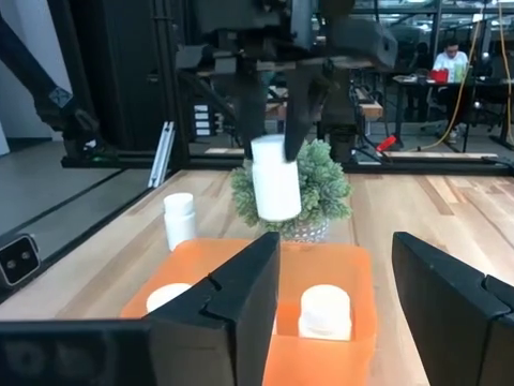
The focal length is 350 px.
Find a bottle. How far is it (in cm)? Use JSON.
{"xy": [180, 212], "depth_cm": 43.4}
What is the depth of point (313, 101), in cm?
28.7
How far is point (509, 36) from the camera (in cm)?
360.9
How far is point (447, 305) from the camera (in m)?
0.07
